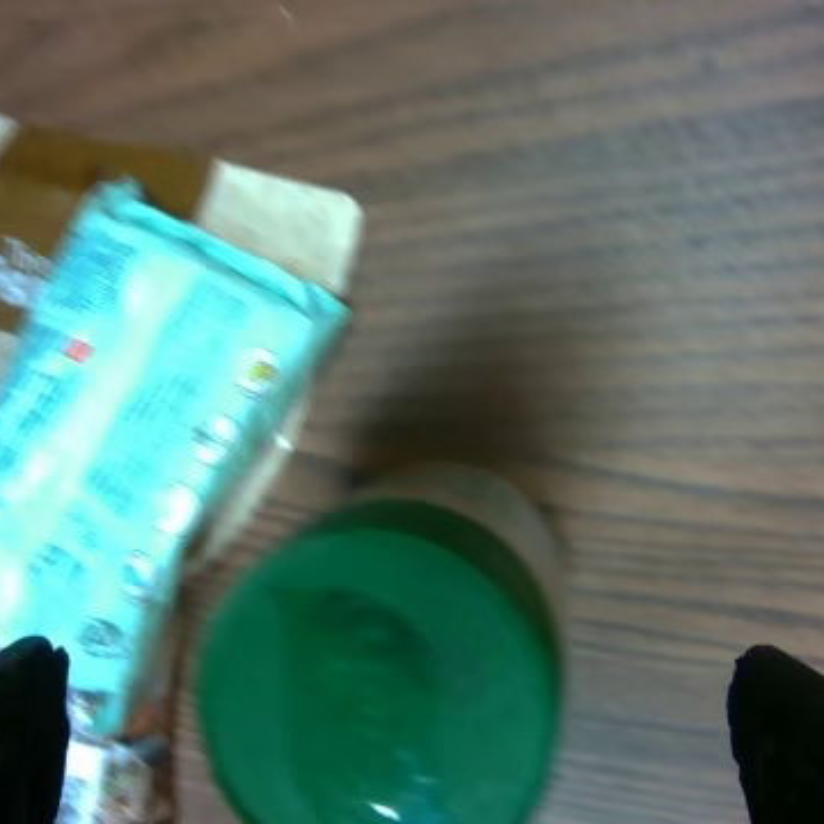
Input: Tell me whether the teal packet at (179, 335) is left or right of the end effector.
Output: Confirmed: left.
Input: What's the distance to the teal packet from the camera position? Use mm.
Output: Close to 184 mm.
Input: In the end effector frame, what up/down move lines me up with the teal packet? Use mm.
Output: A correction of 11 mm up.
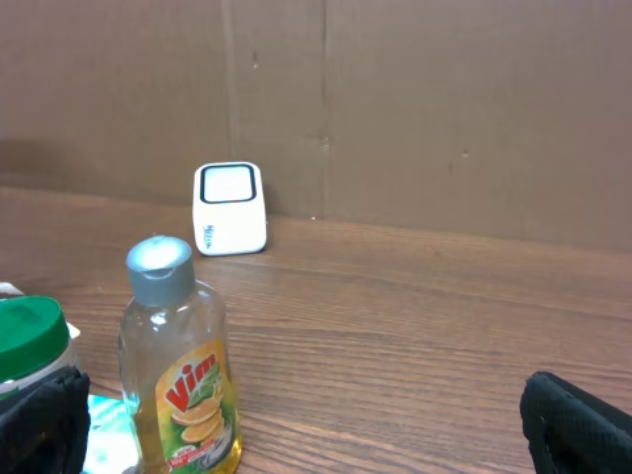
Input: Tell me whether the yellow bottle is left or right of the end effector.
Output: Confirmed: left.
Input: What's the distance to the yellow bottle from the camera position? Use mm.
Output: Close to 227 mm.
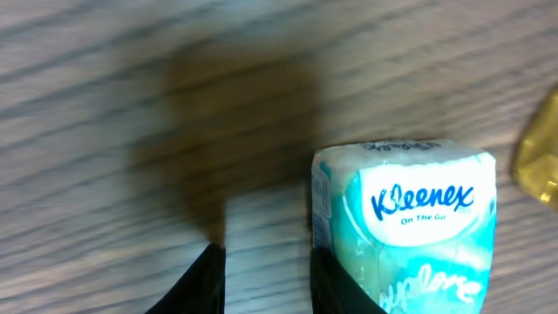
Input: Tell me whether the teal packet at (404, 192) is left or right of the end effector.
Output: Confirmed: right.
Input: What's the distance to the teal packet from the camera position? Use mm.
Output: Close to 74 mm.
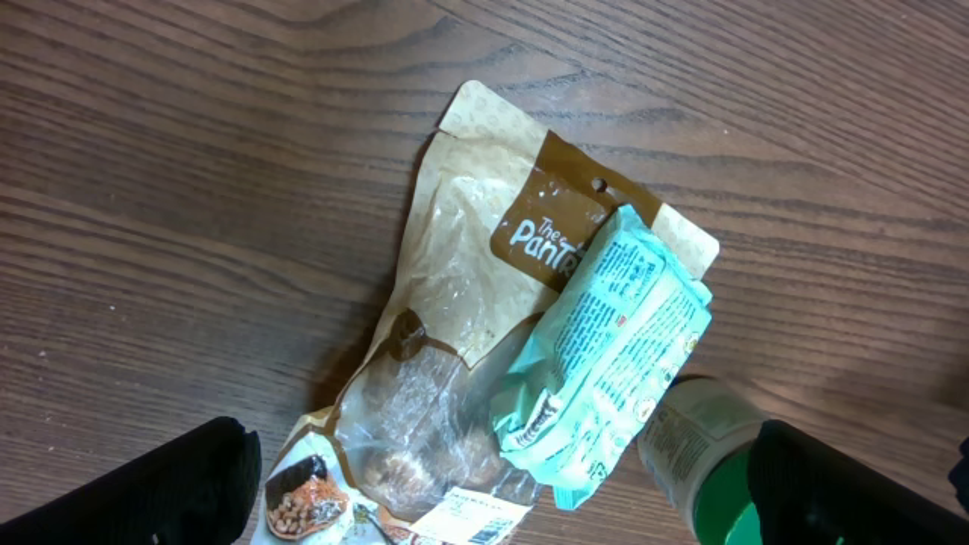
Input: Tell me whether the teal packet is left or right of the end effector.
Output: Confirmed: right.
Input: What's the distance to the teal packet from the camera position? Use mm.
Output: Close to 214 mm.
